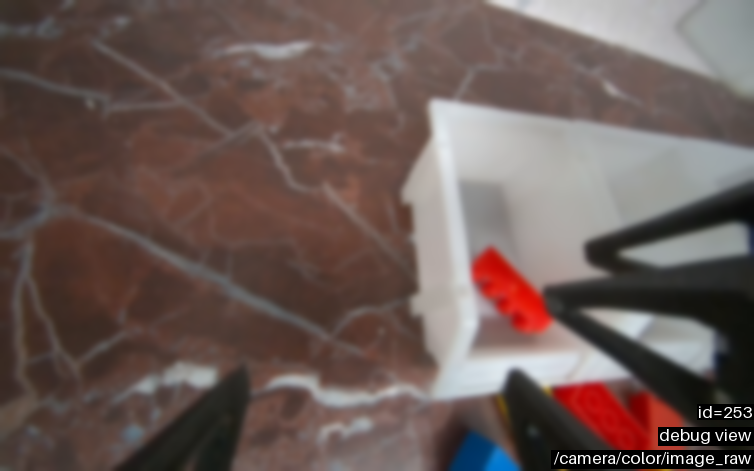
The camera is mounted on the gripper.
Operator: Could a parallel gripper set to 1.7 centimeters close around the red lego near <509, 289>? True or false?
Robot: false
